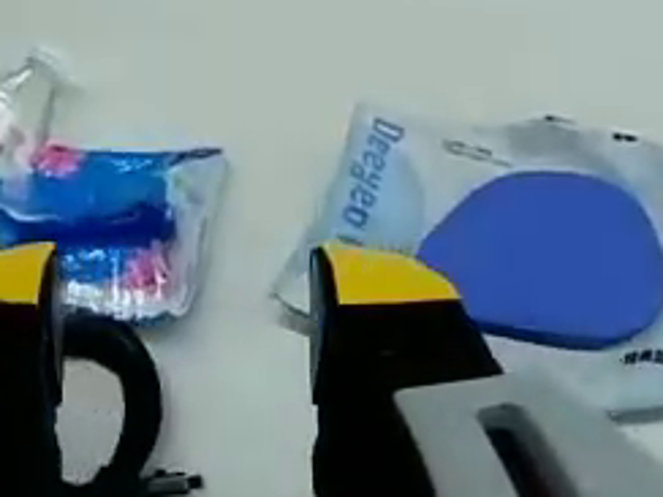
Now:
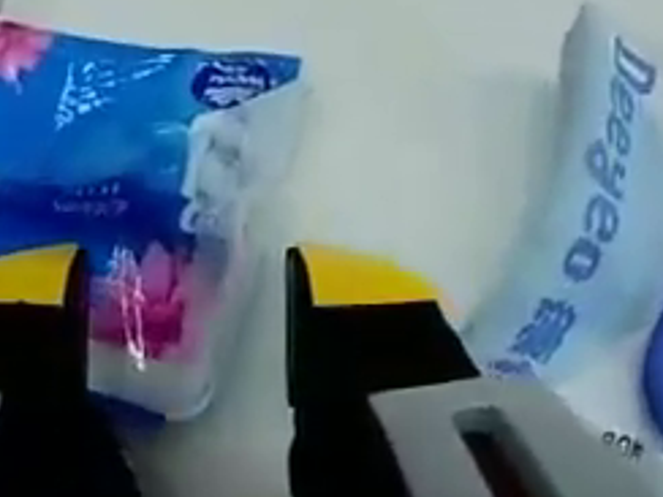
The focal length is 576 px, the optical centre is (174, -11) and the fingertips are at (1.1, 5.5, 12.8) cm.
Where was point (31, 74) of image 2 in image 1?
[73, 174]
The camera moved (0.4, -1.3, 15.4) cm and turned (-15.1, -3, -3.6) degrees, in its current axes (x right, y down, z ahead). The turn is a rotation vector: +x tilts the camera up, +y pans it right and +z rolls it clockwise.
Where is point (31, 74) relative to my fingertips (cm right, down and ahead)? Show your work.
In image 1: (73, 174)
Lens distortion: small
Without the rotation = (73, 174) rotated by (15.1, 3, 3.6) degrees = (102, 10)
Disparity in x = 102 − 31 = 71 px
Pixels from centre = 102 − 174 = -72 px
Depth = (focal length × move right − pixels from centre × move ahead) ÷ disparity = (576 × 0.4 − (-72) × 15.4) ÷ 71 = (230.4 − (-1108.8)) ÷ 71 = 1339.2 ÷ 71 = 18.9 cm
Right of the camera ≈ -4.8 cm
Down from the camera ≈ 2.9 cm
From the fingertips = (right, down, depth) − fingertips = (-4.8, 2.9, 18.9) − (1.1, 5.5, 12.8) = (-5.9, -2.6, 6.1) cm
If I closed now, would that point be between the fingertips? no
